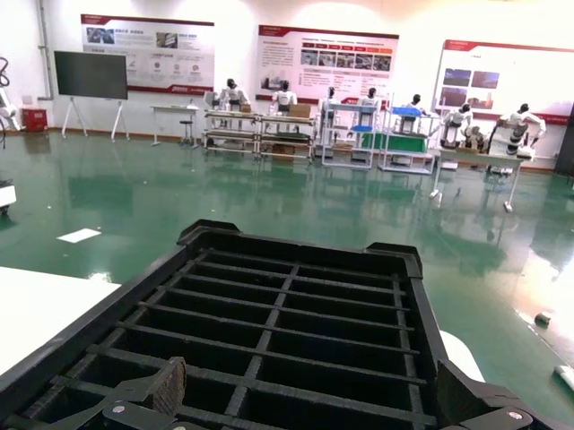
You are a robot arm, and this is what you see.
how far is it the spot at pixel x=207, y=177 to the spot at pixel x=243, y=129
(A) 2.98 m
(B) 1.76 m
=> B
Where along the depth axis is the spot at pixel x=469, y=245, counting from the camera?
(A) 1.72 m
(B) 0.92 m
(C) 3.22 m
=> C
Find the depth of the spot at pixel x=243, y=129.
(A) 6.17 m
(B) 13.43 m
=> A
How far is the spot at pixel x=135, y=212 from where the picture was taken?
(A) 7.21 m
(B) 34.53 m
(C) 3.30 m
(D) 15.78 m
=> C
What's the camera depth reading for the spot at pixel x=73, y=401?
(A) 0.13 m
(B) 0.28 m
(C) 0.58 m
(D) 0.06 m
=> B
Which would the camera see as farther away: the spot at pixel x=207, y=177 or the spot at pixel x=514, y=256?
(A) the spot at pixel x=207, y=177
(B) the spot at pixel x=514, y=256
=> A
